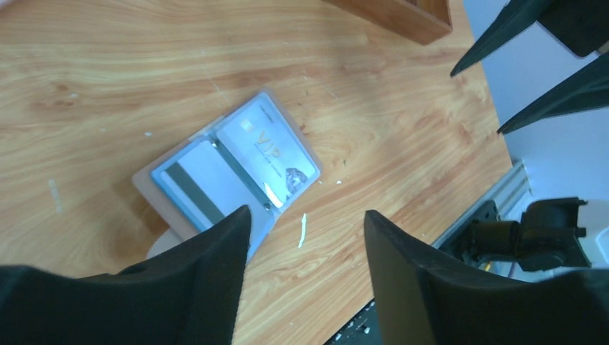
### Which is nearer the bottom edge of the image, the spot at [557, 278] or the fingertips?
the spot at [557, 278]

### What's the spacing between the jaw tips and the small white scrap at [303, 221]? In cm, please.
around 16 centimetres

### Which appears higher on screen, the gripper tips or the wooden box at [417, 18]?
the wooden box at [417, 18]

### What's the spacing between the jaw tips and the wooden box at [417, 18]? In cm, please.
around 39 centimetres

